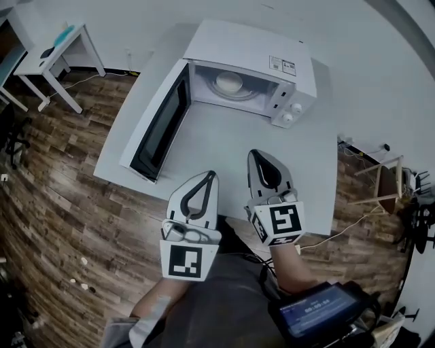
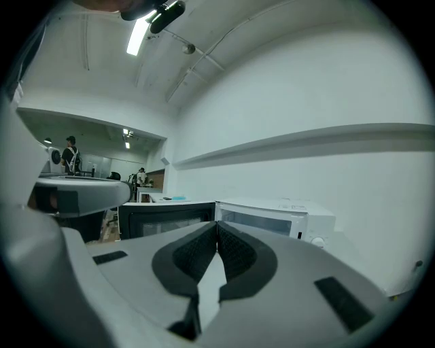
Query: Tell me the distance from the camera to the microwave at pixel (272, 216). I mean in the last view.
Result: 0.28 metres from the camera.
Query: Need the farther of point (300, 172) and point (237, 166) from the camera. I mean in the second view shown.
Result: Point (237, 166), by depth.
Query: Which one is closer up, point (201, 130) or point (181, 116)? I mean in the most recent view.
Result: Closer: point (201, 130)
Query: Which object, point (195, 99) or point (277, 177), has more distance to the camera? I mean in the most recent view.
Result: The more distant is point (195, 99).
